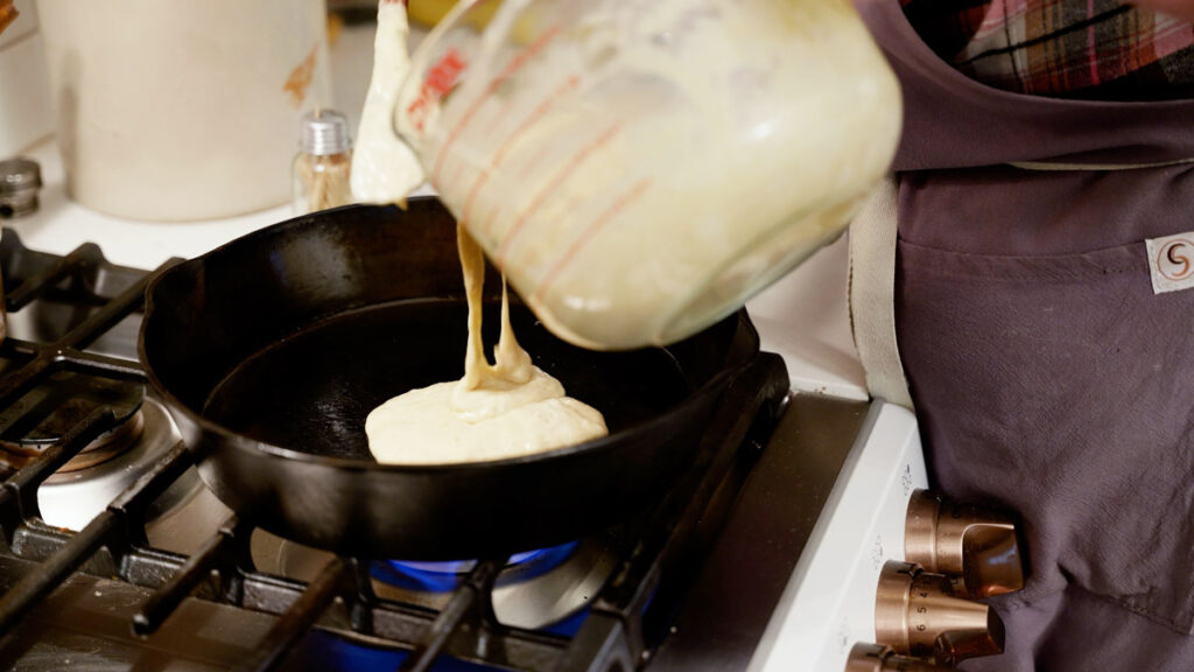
What's the range from the camera to the cast iron skillet, in centimeters?
Answer:
96.7 cm
Quick one: depth of the glass spice shaker, in centimeters?
Answer:
106.4 cm
What depth would a depth sensor at the camera report for point (205, 20), in centimeters?
Answer:
106.8 cm
please estimate depth for point (1027, 9)
(Unit: centimeters)
Answer:
88.5 cm
